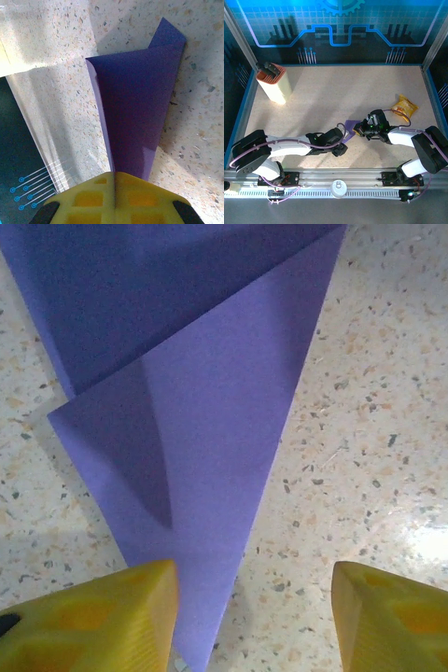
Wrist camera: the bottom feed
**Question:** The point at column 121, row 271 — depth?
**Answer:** Close to 12.4 centimeters.

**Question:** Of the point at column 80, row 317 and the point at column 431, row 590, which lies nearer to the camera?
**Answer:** Pretty sure it's the point at column 431, row 590.

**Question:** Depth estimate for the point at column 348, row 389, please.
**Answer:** The point at column 348, row 389 sits about 13.5 centimeters away.

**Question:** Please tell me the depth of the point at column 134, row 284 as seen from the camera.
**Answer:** About 12.4 centimeters.

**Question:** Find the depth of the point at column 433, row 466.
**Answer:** It's roughly 13.5 centimeters from the lens.

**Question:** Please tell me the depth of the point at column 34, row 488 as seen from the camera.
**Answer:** 12.0 centimeters, roughly.

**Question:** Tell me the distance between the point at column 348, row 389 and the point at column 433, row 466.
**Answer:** Looks like 4.5 centimeters.

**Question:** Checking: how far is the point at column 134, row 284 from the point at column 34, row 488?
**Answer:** About 7.4 centimeters apart.

